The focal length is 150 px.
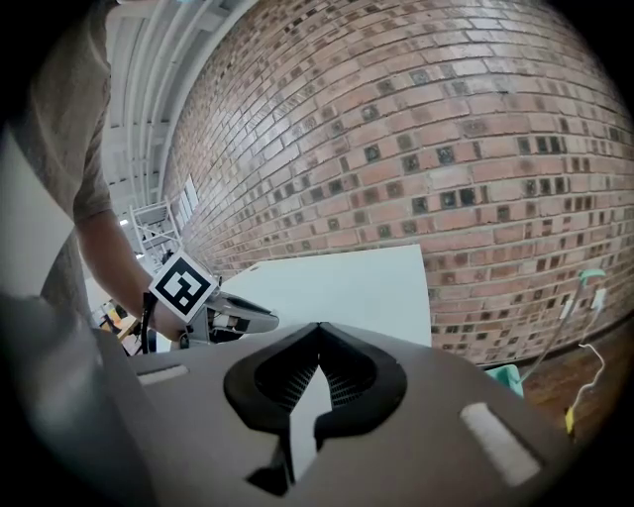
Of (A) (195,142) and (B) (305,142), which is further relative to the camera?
(A) (195,142)

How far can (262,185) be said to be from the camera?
62.8 cm

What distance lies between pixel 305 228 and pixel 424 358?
570 mm

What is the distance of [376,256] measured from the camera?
0.41m

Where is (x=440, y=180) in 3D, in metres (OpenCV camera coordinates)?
(0.322, -0.185, 0.310)

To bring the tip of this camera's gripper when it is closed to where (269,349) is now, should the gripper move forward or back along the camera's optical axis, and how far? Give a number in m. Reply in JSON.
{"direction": "back", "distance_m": 0.038}

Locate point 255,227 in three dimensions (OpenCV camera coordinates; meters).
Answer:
(-0.342, -0.124, 0.761)

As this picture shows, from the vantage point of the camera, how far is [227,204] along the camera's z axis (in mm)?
828

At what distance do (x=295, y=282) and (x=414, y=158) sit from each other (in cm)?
48.0

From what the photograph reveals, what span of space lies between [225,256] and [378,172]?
1.23 metres

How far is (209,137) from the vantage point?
0.70 metres

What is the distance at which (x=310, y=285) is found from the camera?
378 mm

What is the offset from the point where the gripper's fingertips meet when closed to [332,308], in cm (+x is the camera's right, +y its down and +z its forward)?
(3.2, 5.4, 15.7)

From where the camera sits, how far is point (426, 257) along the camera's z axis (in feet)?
1.32

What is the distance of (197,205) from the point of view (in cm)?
109.5

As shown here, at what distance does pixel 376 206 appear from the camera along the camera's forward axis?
428mm

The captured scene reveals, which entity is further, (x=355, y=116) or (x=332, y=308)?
(x=355, y=116)

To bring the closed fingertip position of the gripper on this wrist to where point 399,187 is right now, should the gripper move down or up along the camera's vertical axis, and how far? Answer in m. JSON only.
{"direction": "up", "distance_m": 0.230}

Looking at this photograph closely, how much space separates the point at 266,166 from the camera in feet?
1.88

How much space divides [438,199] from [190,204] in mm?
1838

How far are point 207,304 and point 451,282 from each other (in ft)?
1.99

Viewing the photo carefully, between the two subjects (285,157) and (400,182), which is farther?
(285,157)

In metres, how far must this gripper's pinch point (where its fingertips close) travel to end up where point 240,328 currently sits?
0.15

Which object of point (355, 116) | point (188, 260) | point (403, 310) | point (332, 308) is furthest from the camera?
point (355, 116)

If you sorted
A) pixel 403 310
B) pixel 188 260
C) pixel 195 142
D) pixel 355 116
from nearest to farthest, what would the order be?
pixel 188 260, pixel 403 310, pixel 355 116, pixel 195 142

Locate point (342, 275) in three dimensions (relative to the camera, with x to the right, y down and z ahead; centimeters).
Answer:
(5.9, 6.5, 37.3)

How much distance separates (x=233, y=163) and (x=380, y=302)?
35.43 inches
